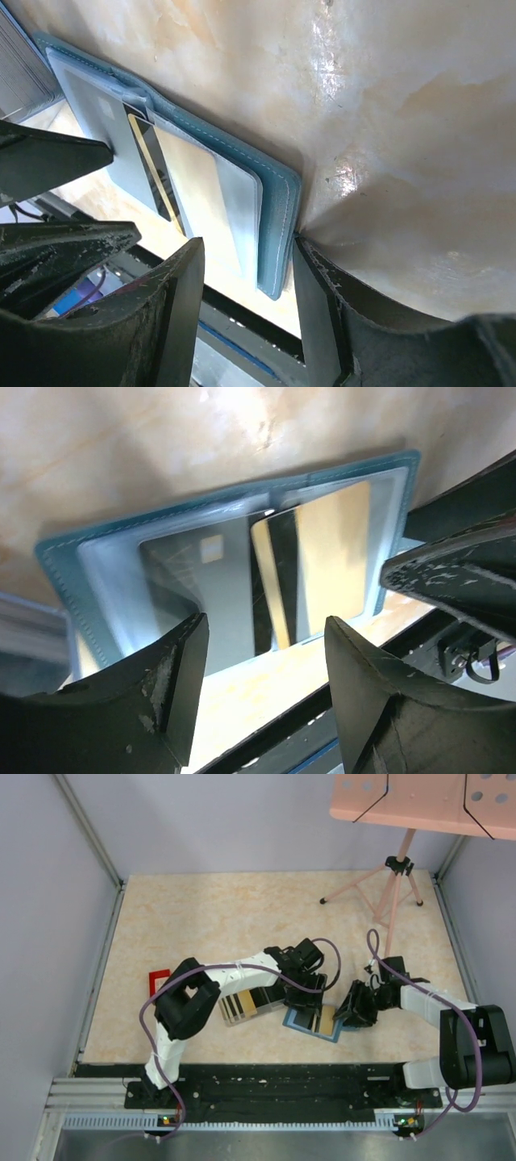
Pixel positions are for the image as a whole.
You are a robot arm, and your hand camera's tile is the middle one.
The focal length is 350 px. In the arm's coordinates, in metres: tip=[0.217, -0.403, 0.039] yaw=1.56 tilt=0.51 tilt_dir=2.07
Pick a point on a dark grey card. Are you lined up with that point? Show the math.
Dark grey card: pixel (214, 588)
Going straight down, the gripper lands at: (246, 600)
Offset right in the picture ≈ -0.013 m
Offset up in the picture ≈ 0.011 m
Picture right, in the arm's axes = (cos(yaw), sin(yaw)) = (cos(1.56), sin(1.56)) = (0.011, 1.000)
Picture up, in the arm's axes = (-sin(yaw), cos(yaw)) = (-1.000, 0.011)
Move = offset right · picture right + offset up · picture up = -0.013 · (0.011, 1.000) + 0.011 · (-1.000, 0.011) = (-0.011, -0.013) m
Goal = tip + move = (0.217, -0.403) + (-0.011, -0.013) = (0.206, -0.416) m
Distance to move = √((-0.011)² + (-0.013)²) = 0.017 m
Lined up (within 0.02 m)? 0.017 < 0.02, so yes
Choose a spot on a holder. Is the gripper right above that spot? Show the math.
Holder: pixel (76, 560)
Going straight down, the gripper lands at: (246, 600)
Offset right in the picture ≈ -0.061 m
Offset up in the picture ≈ 0.037 m
Picture right, in the arm's axes = (cos(yaw), sin(yaw)) = (cos(1.56), sin(1.56)) = (0.011, 1.000)
Picture up, in the arm's axes = (-sin(yaw), cos(yaw)) = (-1.000, 0.011)
Move = offset right · picture right + offset up · picture up = -0.061 · (0.011, 1.000) + 0.037 · (-1.000, 0.011) = (-0.038, -0.061) m
Goal = tip + move = (0.217, -0.403) + (-0.038, -0.061) = (0.179, -0.464) m
Distance to move = √((-0.038)² + (-0.061)²) = 0.072 m
Lined up (within 0.02 m)? 0.072 ≥ 0.02, so no
